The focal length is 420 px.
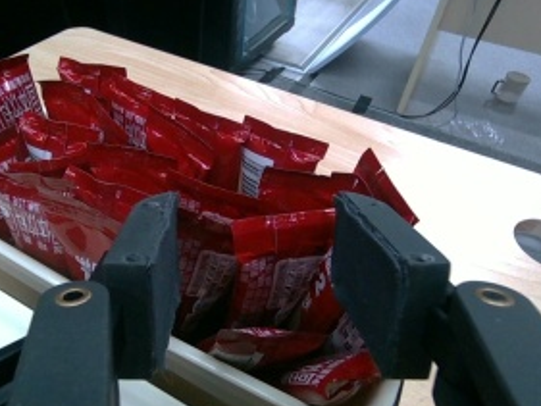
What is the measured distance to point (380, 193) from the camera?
0.10 meters

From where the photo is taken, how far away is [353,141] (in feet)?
1.29

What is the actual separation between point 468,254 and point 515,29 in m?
1.25

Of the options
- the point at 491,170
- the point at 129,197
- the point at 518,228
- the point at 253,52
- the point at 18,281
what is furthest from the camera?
the point at 253,52

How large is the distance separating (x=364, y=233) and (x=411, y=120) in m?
1.63

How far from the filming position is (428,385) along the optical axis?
243 millimetres

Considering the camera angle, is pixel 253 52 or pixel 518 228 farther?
pixel 253 52

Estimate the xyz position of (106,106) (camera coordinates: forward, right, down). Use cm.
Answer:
(13.7, -5.6, -3.3)

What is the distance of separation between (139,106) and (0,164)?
0.152 feet

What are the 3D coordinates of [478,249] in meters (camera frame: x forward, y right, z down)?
(0.320, 0.149, 0.033)

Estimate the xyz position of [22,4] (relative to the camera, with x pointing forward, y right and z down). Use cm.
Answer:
(109.4, -69.8, -56.0)

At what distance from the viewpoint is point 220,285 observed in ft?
0.37

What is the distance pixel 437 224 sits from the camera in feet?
1.09

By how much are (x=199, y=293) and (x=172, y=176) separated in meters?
0.03

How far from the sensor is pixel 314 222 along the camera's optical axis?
94 millimetres

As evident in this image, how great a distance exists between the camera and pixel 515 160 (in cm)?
149.1

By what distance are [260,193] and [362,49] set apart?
6.653ft

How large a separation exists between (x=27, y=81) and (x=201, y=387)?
11.0 cm

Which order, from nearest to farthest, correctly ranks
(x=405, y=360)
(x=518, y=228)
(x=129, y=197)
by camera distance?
(x=405, y=360) → (x=129, y=197) → (x=518, y=228)

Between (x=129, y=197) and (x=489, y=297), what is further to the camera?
(x=129, y=197)

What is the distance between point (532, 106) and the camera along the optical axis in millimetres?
1737

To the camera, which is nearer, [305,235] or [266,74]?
[305,235]

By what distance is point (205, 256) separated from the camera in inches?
4.07
